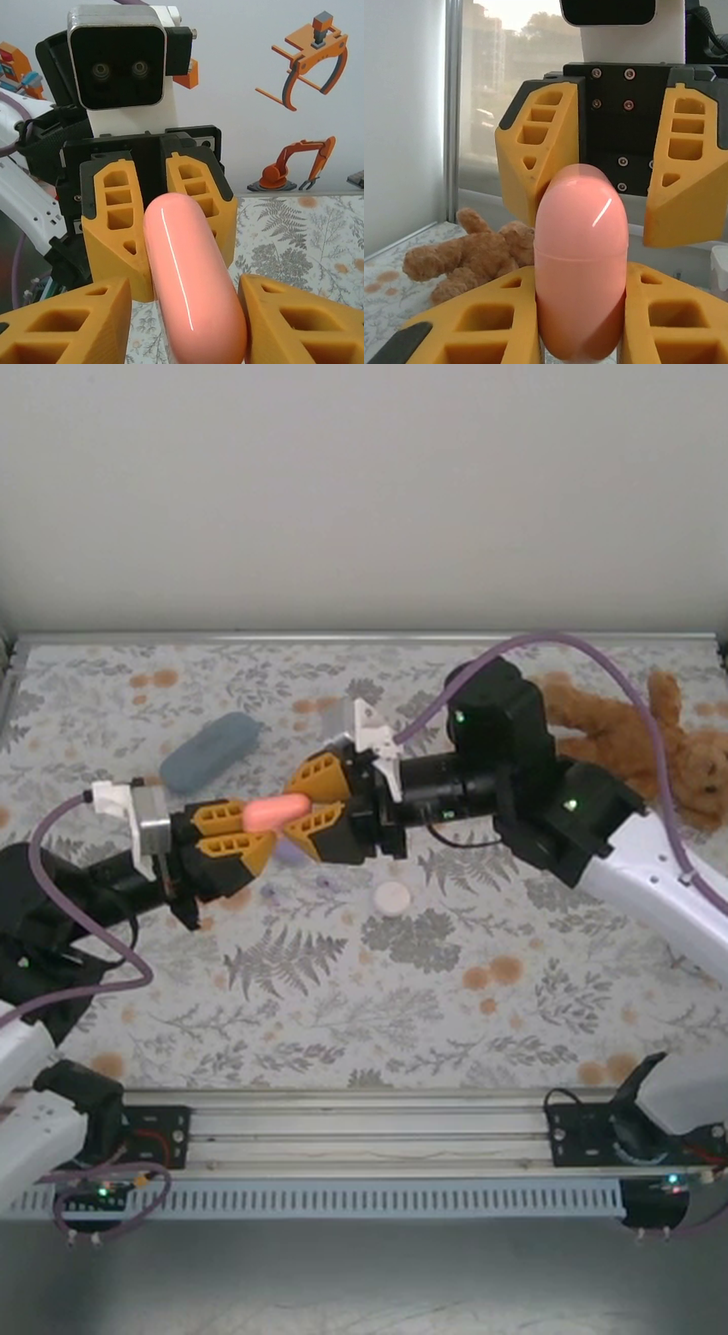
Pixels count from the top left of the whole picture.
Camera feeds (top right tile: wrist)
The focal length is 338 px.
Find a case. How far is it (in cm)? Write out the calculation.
Location: (583, 279)
Edges: (534, 262), (626, 262)
Size in the image = 626 - 534 = 92 px
Actual size ≈ 2.0 cm
Depth = focal length · actual size / size in the image = 338 · 2.0 / 92 = 7.3 cm
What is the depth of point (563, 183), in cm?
7.5
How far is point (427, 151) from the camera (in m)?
0.904
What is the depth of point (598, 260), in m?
0.067
